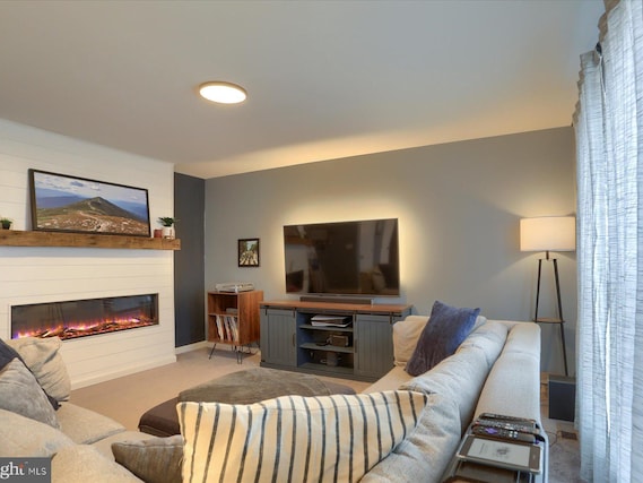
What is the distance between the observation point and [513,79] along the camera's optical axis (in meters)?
2.54

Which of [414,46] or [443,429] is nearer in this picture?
[443,429]

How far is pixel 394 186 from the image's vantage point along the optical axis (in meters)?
4.25

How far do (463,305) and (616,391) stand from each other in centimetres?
256

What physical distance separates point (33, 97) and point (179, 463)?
3108mm

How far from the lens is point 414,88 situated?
2655mm

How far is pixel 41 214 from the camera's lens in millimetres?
3597

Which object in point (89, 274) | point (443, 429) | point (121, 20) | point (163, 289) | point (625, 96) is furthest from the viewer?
point (163, 289)

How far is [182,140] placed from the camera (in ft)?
12.6

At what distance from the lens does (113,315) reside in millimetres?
4268

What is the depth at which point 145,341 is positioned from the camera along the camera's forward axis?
4.45 metres

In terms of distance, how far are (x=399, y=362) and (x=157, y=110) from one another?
278 centimetres

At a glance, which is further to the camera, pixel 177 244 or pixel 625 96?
pixel 177 244

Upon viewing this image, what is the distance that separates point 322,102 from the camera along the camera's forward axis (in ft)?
9.46

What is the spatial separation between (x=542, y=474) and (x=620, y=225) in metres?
1.01

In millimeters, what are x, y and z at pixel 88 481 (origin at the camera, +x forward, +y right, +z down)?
(802, -493, 509)

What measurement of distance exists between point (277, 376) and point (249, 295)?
109 inches

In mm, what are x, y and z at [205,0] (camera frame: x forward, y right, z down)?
(1762, -547, -1136)

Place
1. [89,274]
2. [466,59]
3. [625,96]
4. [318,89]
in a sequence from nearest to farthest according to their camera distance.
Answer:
[625,96] < [466,59] < [318,89] < [89,274]

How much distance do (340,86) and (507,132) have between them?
2.02 meters

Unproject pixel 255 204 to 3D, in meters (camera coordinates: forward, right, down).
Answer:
(5.25, -0.92, -0.53)

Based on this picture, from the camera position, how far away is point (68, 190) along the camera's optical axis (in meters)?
3.81
